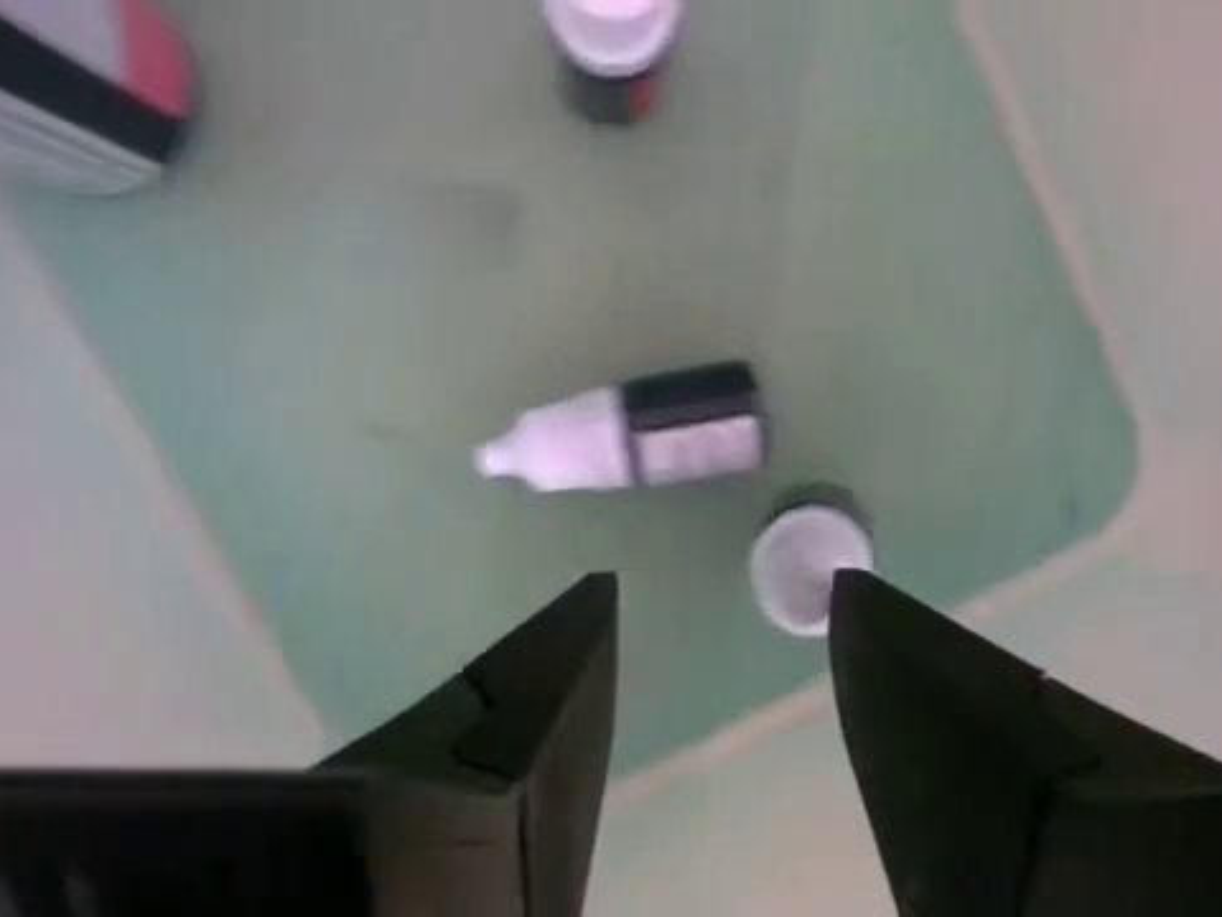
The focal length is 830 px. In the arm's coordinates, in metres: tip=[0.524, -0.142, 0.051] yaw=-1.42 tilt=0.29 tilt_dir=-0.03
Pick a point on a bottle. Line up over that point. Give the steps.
Bottle: at (668, 429)
Where the gripper would land: (698, 554)
Offset right in the picture ≈ -0.006 m
Offset up in the picture ≈ 0.024 m
Picture right, in the arm's axes = (cos(yaw), sin(yaw)) = (cos(-1.42), sin(-1.42)) = (0.150, -0.989)
Picture up, in the arm's axes = (-sin(yaw), cos(yaw)) = (0.989, 0.150)
Move = offset right × picture right + offset up × picture up = -0.006 × (0.150, -0.989) + 0.024 × (0.989, 0.150) = (0.023, 0.010) m
Goal = tip + move = (0.524, -0.142) + (0.023, 0.010) = (0.547, -0.132) m
Distance to move = √(0.023² + 0.010²) = 0.025 m
Already lined up (within 0.02 m)? 0.025 ≥ 0.02, so no
